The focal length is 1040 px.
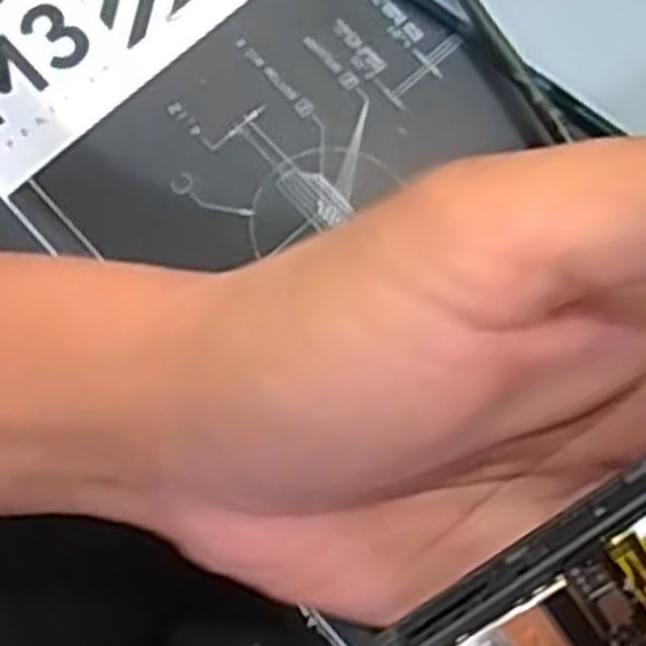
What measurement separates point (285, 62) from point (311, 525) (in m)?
0.132

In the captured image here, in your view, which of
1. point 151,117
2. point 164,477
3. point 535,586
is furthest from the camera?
point 151,117

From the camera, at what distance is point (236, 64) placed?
0.272m

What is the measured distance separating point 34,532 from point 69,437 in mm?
268

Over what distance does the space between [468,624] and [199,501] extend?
57 millimetres

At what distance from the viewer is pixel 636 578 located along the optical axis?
6.43 inches

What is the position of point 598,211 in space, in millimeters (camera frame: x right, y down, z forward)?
(38, -16, 148)

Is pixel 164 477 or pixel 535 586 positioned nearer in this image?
pixel 535 586

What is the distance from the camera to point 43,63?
269mm

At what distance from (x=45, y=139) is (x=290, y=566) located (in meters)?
0.132

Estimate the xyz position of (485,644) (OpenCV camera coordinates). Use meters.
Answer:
(0.025, 0.050, 0.162)

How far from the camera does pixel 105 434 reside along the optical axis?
194 millimetres

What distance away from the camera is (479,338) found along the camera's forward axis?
0.154 metres

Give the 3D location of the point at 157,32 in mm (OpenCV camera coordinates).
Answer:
(-43, -76, 274)

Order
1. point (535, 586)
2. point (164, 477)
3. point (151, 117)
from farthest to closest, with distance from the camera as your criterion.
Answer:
point (151, 117)
point (164, 477)
point (535, 586)

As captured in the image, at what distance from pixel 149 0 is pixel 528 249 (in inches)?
6.46

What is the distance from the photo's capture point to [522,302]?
153 mm

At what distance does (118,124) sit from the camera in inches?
10.55

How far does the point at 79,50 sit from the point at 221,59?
0.037 meters

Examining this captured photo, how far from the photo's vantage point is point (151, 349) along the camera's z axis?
7.22 inches

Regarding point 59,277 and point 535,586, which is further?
point 59,277

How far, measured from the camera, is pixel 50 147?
10.45 inches

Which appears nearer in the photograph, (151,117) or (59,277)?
(59,277)
